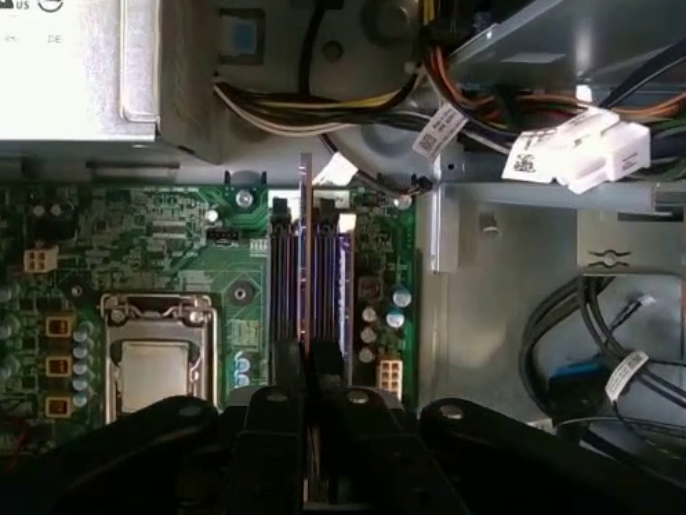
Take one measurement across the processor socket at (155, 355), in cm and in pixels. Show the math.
True size ≈ 4.9 cm
Edge pixels: (106, 358), (215, 352)
Size in the image = √((215 - 106)² + (358 - 352)²) = 109 px
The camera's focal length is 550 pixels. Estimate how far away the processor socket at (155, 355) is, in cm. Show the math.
Distance = focal length × true size / size in the image = 550 × 4.9 / 109 = 24.7 cm
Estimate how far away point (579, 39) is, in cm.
16.6
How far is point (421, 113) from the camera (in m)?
0.249
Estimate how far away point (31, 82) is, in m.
0.106
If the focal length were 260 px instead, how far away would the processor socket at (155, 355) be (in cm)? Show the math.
Distance = focal length × true size / size in the image = 260 × 4.9 / 109 = 11.7 cm
